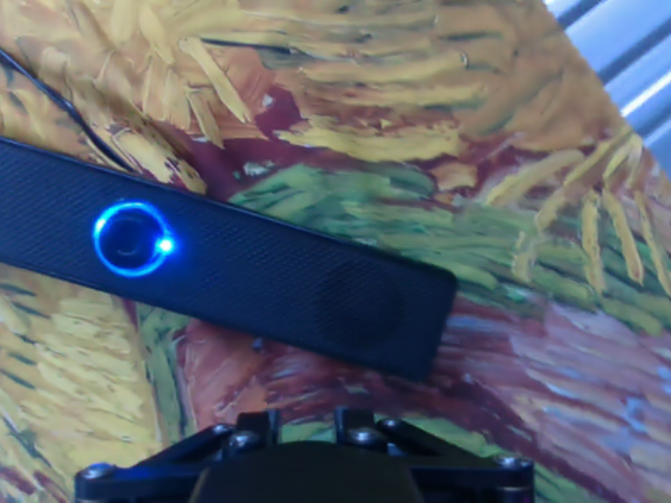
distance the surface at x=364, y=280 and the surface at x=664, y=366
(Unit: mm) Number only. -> 195
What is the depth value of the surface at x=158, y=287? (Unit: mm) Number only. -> 296
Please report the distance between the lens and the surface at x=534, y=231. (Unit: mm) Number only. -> 360
